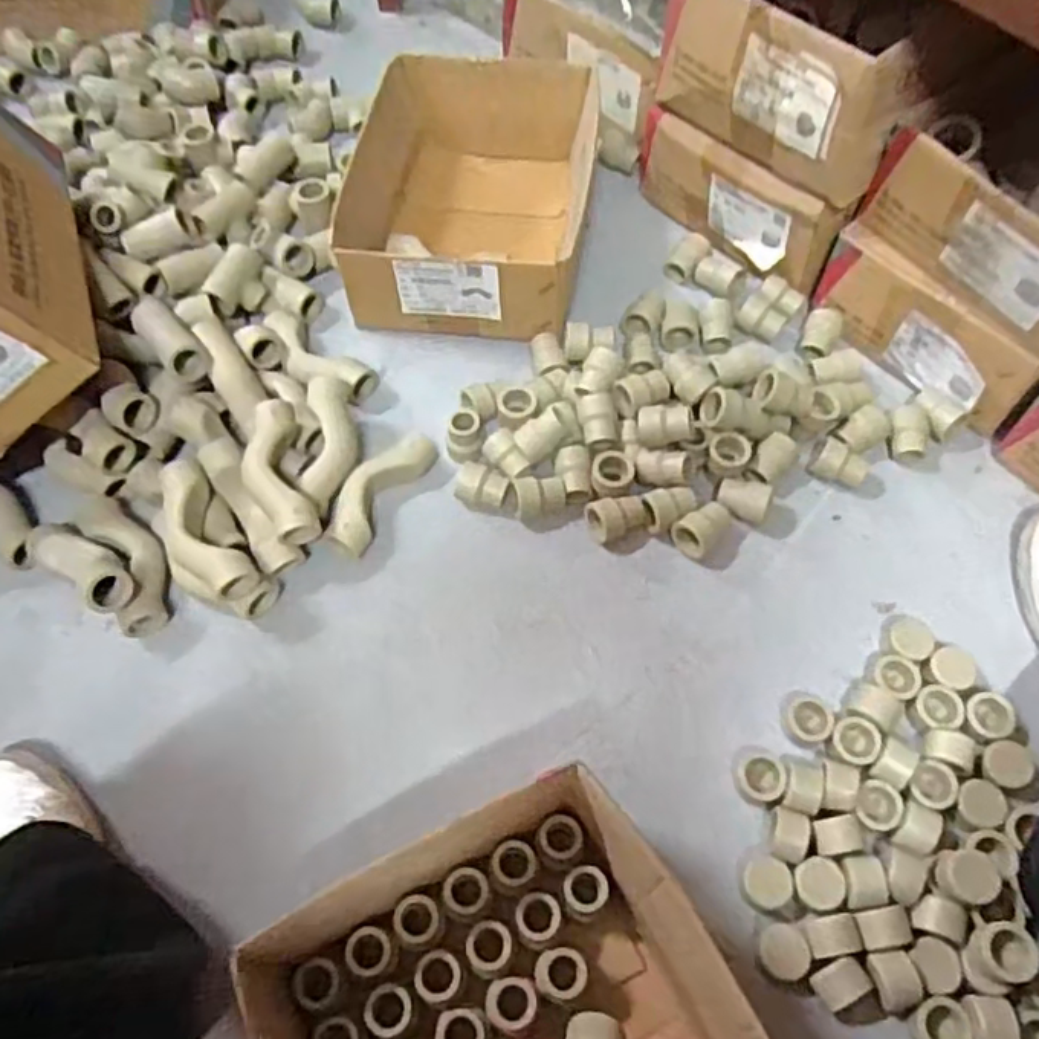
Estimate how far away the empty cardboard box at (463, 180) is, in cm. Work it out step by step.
Endpoints: (463, 58), (463, 335)
Real size ~ 27.1 cm
Size in pixels = 335 - 58 = 277 px
Focal length ~ 860 px
Depth = focal length * real size / size in pixels = 860 * 27.1 / 277 = 84.1 cm
